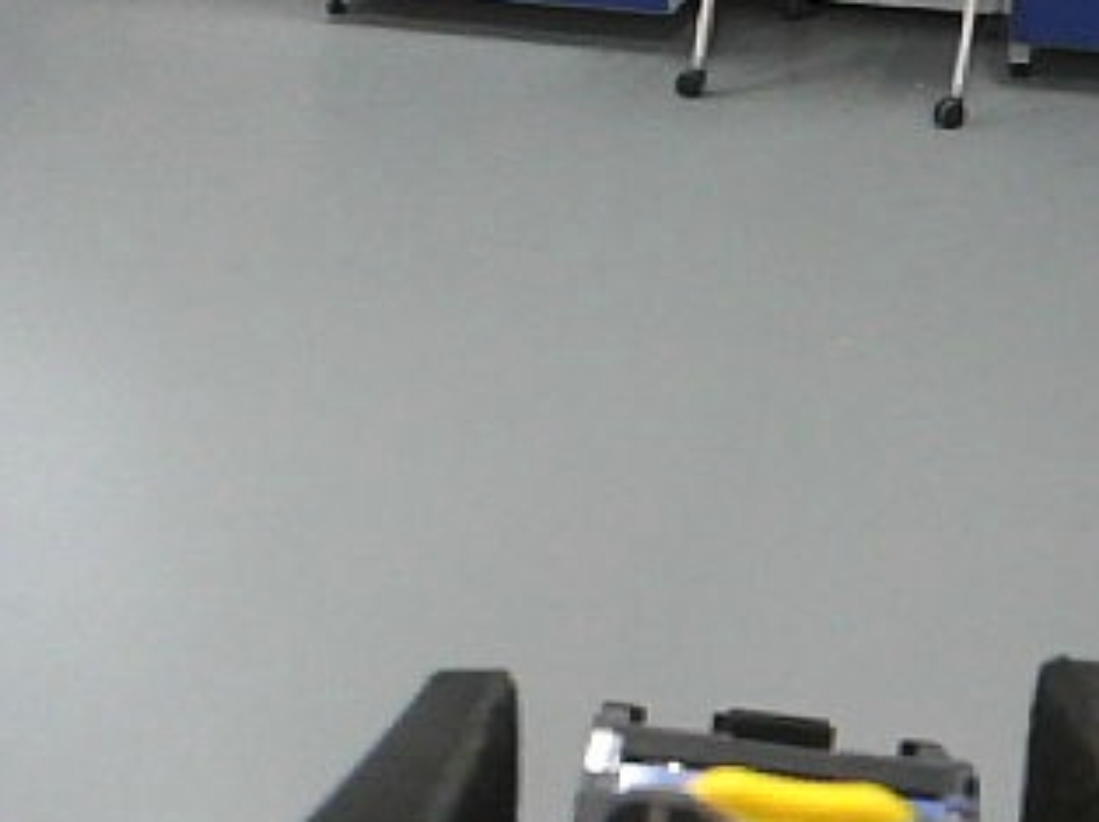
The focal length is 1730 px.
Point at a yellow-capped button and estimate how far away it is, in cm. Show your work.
Pixel: (824, 813)
Opposite edges: (693, 795), (912, 821)
Size in the image = sqrt((912 - 693)^2 + (821 - 795)^2) = 221 px
True size ≈ 1.5 cm
Depth = focal length * true size / size in the image = 1730 * 1.5 / 221 = 11.7 cm
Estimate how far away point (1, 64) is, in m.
3.339
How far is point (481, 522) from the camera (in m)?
1.948
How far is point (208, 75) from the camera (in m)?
3.280
